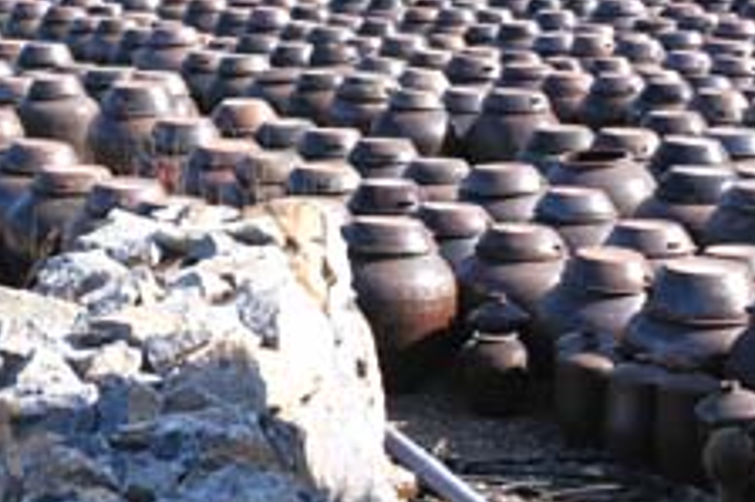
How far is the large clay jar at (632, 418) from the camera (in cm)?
658.6
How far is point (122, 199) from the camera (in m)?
7.619
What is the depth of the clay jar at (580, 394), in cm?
682.4
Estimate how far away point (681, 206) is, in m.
8.352
